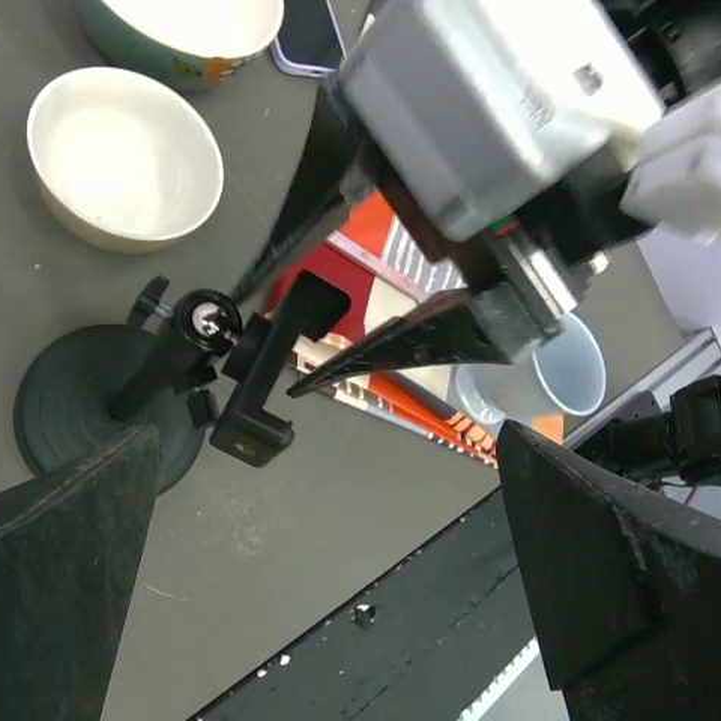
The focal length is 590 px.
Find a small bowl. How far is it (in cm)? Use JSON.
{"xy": [126, 158], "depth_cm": 39.3}
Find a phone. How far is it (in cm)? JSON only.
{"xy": [310, 48], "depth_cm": 52.6}
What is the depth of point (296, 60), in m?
0.513
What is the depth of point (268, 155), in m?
0.481
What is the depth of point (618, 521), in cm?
8.6
